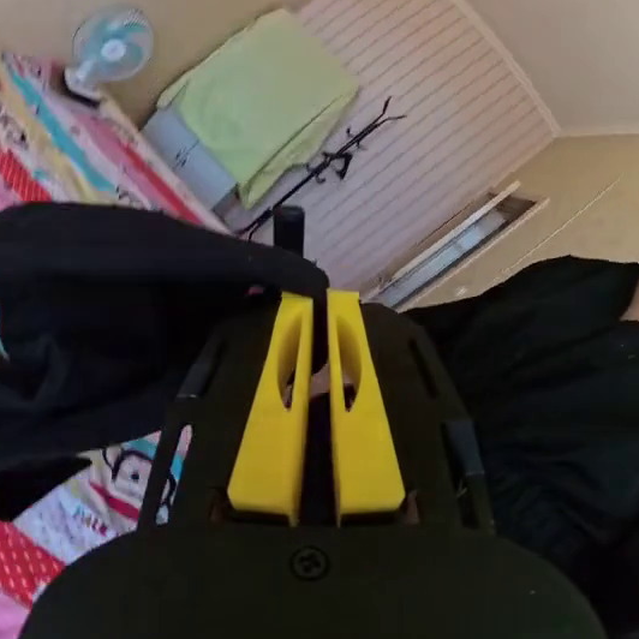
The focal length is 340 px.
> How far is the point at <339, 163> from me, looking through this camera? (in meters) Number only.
2.57
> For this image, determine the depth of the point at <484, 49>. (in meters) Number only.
2.14
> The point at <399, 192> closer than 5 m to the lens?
yes
